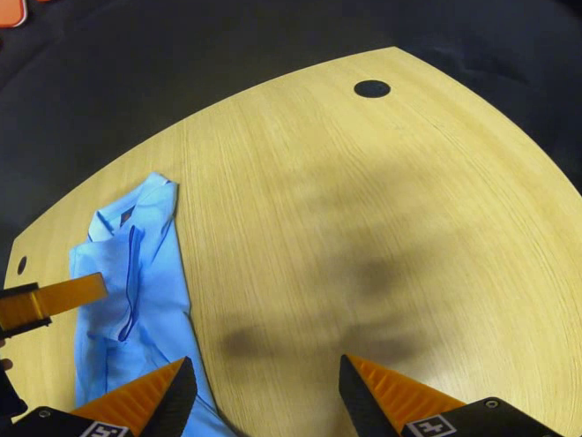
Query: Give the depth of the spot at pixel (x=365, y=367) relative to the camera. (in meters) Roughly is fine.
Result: 0.12
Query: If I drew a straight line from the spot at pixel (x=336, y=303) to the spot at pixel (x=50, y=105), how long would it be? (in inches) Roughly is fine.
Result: 21
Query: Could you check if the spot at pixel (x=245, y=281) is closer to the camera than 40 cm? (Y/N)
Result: Y
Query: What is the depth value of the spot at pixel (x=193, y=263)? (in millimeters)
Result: 296
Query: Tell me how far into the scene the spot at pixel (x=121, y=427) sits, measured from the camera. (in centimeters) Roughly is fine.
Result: 5
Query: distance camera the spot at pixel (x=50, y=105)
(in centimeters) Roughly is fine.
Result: 31
